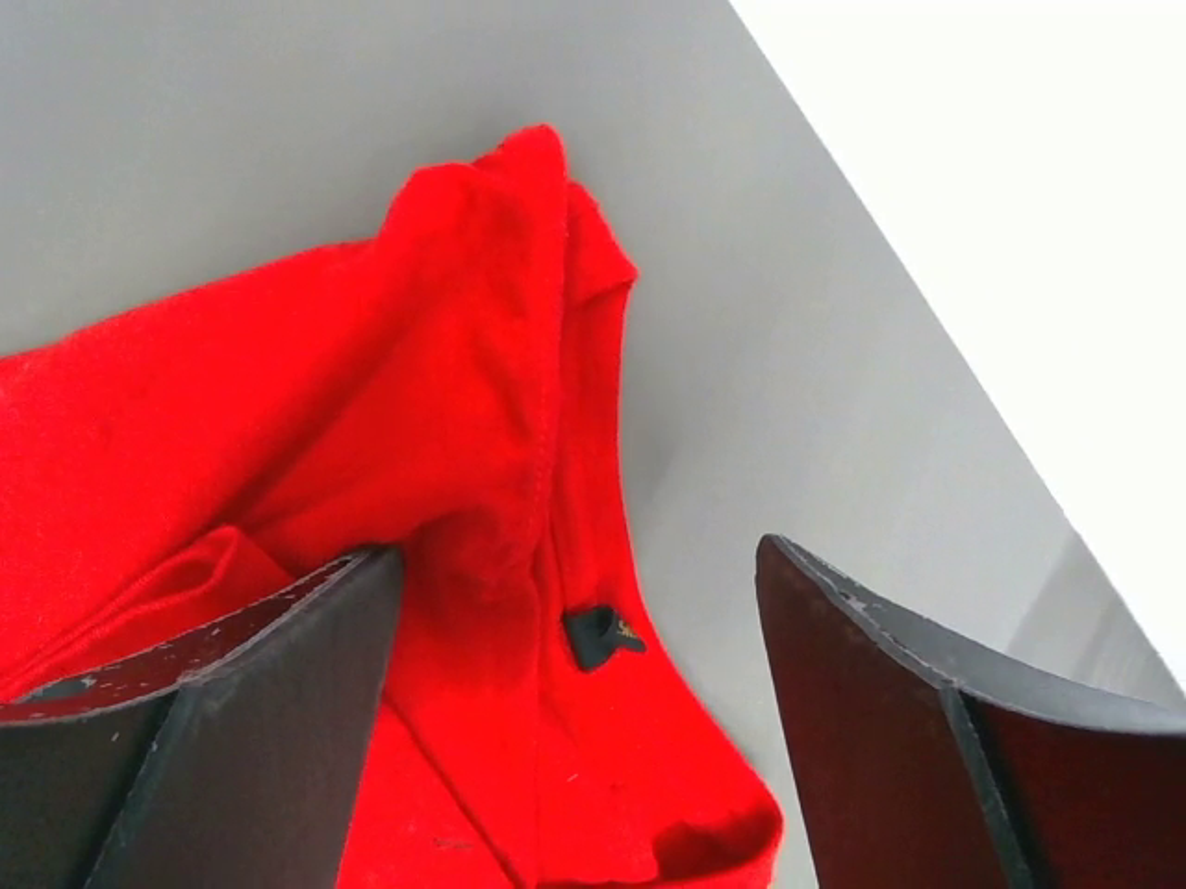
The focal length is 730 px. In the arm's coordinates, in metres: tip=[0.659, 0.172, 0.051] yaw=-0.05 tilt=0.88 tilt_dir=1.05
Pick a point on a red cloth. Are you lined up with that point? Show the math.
Red cloth: pixel (410, 384)
Going straight down, the gripper lands at: (556, 540)
Gap right in the image: about -0.031 m
Gap up in the image: about 0.034 m
Image right, in the arm's axes = (cos(yaw), sin(yaw)) = (cos(-0.05), sin(-0.05)) = (0.999, -0.050)
Image up, in the arm's axes = (-sin(yaw), cos(yaw)) = (0.050, 0.999)
Move = gap right * image right + gap up * image up = -0.031 * (0.999, -0.050) + 0.034 * (0.050, 0.999) = (-0.029, 0.036) m
Target = tip + move = (0.659, 0.172) + (-0.029, 0.036) = (0.630, 0.208) m
Length of the move = sqrt((-0.029)^2 + 0.036^2) = 0.046 m
Lined up (within 0.02 m)? 0.046 >= 0.02, so no
